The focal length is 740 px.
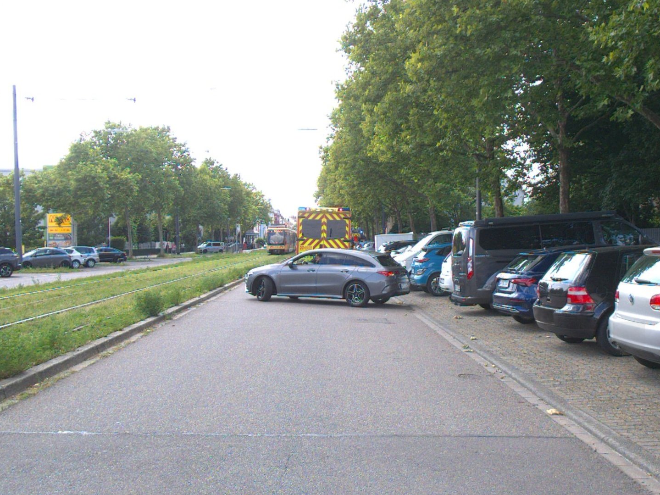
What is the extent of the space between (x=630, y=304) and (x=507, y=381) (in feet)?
5.37

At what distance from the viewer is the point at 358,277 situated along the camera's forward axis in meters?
19.0

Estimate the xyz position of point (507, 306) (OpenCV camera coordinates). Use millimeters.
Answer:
(3246, 1029, 13424)

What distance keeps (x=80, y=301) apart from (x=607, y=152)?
23.4 metres

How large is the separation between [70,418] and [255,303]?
41.8 ft

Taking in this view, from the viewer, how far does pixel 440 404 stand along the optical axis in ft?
23.8

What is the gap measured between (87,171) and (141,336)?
154ft

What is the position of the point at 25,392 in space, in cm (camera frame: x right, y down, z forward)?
(-312, 142, 775)

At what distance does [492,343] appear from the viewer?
11.6 metres

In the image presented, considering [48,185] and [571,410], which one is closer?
[571,410]

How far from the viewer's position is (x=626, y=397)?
734 cm

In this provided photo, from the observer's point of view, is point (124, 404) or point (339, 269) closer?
point (124, 404)

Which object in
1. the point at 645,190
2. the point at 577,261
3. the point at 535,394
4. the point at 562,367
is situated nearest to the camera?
the point at 535,394

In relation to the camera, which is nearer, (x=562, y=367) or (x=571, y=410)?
(x=571, y=410)

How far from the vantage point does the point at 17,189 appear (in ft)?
185

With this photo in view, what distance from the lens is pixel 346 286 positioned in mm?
19261

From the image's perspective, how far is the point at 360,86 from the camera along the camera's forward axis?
71.3 ft

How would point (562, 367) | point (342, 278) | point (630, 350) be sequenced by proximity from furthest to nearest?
point (342, 278) → point (562, 367) → point (630, 350)

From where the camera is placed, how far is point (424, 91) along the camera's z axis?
20519mm

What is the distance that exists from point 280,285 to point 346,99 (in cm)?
572

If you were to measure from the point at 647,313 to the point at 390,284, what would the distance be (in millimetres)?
11030

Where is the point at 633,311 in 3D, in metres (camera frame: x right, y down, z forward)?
(3.42, 0.69, 8.20)

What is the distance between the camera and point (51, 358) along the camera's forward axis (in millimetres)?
9096
